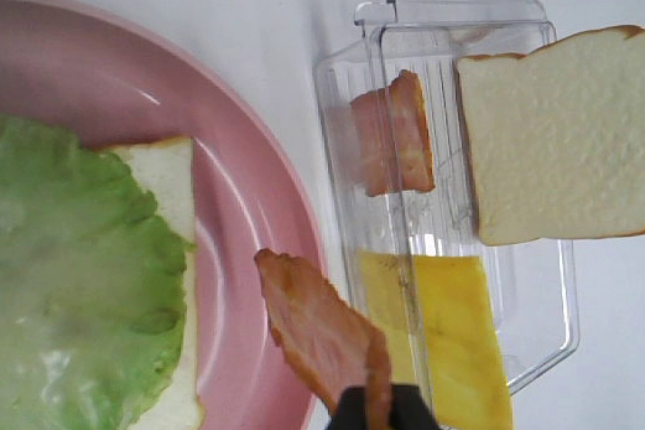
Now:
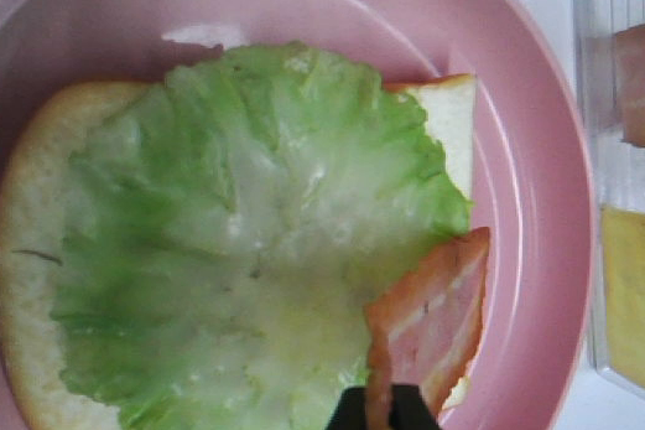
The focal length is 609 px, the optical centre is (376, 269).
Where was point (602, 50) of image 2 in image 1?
[345, 117]
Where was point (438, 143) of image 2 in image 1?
[149, 193]
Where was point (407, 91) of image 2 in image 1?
[115, 149]
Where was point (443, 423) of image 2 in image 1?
out of view
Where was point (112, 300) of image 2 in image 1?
out of view
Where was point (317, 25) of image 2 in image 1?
[28, 94]
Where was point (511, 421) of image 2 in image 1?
out of view
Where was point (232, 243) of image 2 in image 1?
out of view
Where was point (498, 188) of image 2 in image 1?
[237, 234]
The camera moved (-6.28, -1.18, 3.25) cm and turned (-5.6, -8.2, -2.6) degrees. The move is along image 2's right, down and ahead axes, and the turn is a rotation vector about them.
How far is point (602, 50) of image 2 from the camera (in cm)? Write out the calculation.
Match in image 1: (345, 117)
Lens distortion: small
Without the rotation = (345, 117) rotated by (5.6, 8.2, 2.6) degrees = (441, 52)
Disparity in x = 441 − 602 = -161 px
Pixels from centre = 441 − 376 = 65 px
Depth = (focal length × move right − pixels from centre × move ahead) / disparity = (609 × (-6.28) − 65 × 3.25) / (-161) = (-3824.52 − 211.25) / (-161) = -4035.77 / (-161) = 25.1 cm
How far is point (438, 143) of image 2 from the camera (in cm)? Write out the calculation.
Match in image 1: (149, 193)
Lens distortion: small
Without the rotation = (149, 193) rotated by (5.6, 8.2, 2.6) degrees = (246, 128)
Disparity in x = 246 − 438 = -192 px
Pixels from centre = 246 − 376 = -130 px
Depth = (focal length × move right − pixels from centre × move ahead) / disparity = (609 × (-6.28) − (-130) × 3.25) / (-192) = (-3824.52 − (-422.5)) / (-192) = -3402.02 / (-192) = 17.7 cm
